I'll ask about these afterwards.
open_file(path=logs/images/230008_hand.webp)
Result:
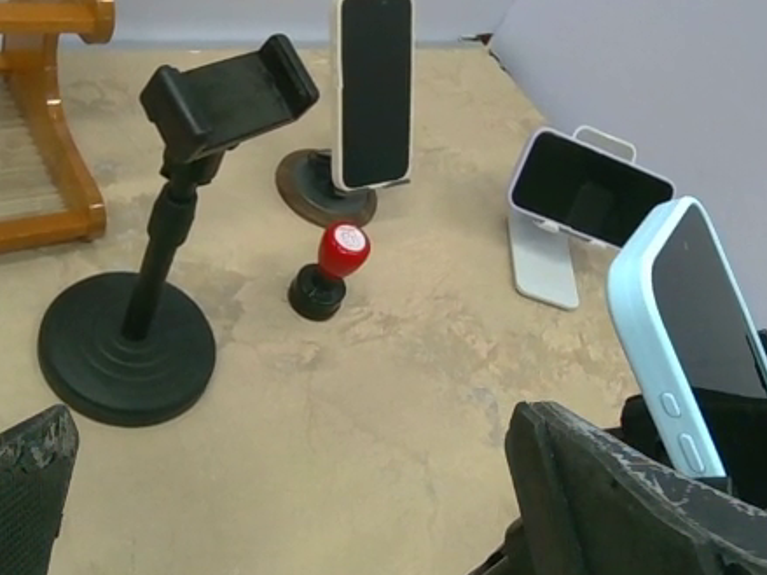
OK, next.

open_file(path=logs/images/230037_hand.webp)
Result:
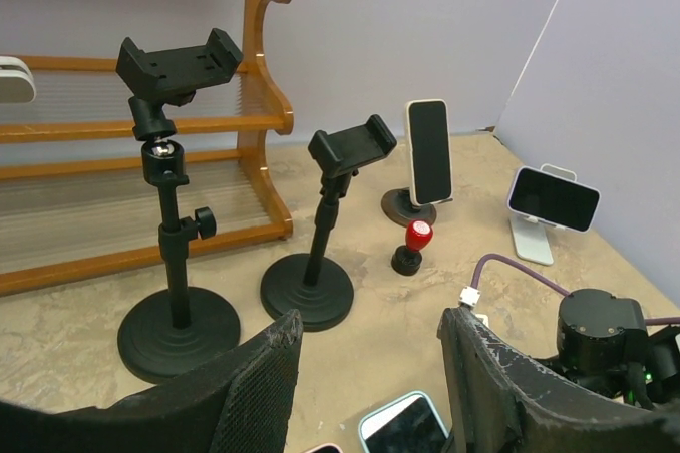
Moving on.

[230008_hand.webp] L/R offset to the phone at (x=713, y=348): Right by 11 centimetres
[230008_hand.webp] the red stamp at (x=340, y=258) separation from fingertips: 38 centimetres
